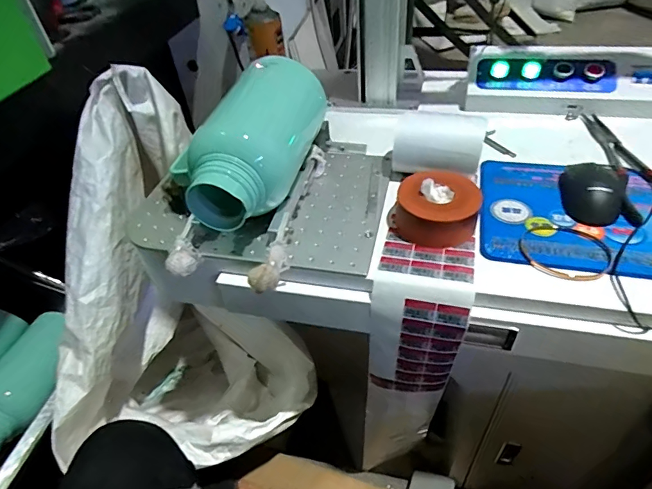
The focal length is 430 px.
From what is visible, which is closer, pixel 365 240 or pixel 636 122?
pixel 365 240

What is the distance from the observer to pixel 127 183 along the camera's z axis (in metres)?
0.793

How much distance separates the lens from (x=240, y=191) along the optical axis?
0.473m

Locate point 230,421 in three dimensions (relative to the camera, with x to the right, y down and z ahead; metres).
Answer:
(-0.160, 0.299, 0.720)

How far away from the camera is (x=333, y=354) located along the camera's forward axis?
1.016m

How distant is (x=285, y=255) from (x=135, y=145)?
0.493 m

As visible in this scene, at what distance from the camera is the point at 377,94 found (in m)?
0.755

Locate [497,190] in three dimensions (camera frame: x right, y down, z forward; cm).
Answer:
(22.8, -7.2, 57.1)

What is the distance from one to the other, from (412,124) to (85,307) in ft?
1.880

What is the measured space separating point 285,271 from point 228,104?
8.23 inches

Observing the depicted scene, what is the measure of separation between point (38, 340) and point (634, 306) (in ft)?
2.854

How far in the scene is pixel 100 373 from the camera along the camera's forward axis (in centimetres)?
69.0

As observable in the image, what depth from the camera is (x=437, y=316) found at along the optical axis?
0.477 meters

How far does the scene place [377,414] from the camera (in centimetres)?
63.9

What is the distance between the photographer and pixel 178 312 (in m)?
0.978

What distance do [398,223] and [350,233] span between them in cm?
6.2

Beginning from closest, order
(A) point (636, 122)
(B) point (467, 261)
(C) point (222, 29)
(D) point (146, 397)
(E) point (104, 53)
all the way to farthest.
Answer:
(B) point (467, 261), (A) point (636, 122), (E) point (104, 53), (D) point (146, 397), (C) point (222, 29)

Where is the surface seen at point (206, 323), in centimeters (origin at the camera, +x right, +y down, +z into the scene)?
(-25.2, 16.8, 90.5)

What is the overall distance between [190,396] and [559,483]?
2.534 feet

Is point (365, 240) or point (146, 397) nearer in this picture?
point (365, 240)

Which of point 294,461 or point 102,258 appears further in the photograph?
point 294,461

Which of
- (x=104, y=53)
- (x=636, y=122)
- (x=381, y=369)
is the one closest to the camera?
(x=381, y=369)

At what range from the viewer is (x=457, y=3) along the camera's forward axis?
190.1cm
